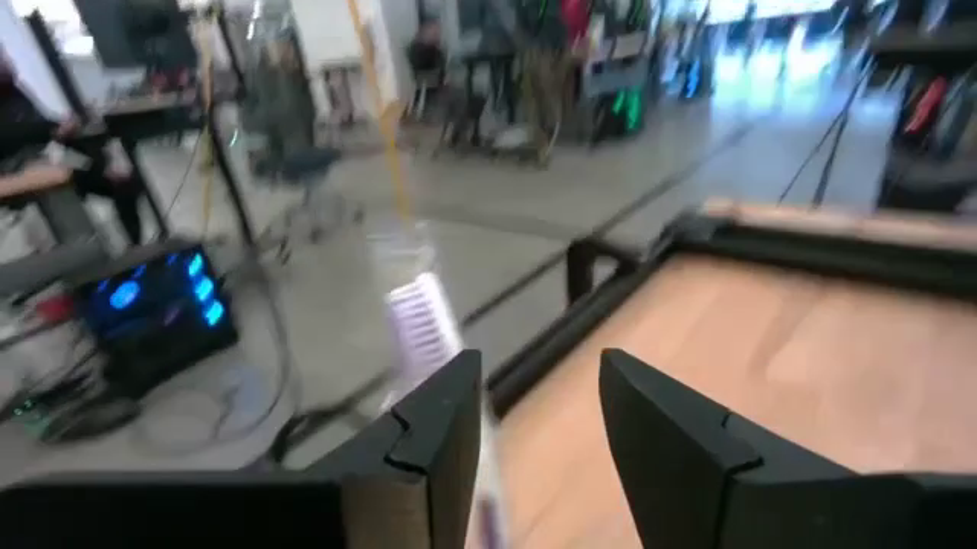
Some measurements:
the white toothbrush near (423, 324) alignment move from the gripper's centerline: Left by 2.8 centimetres, up by 0.1 centimetres
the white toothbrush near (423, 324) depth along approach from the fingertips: 1.9 centimetres
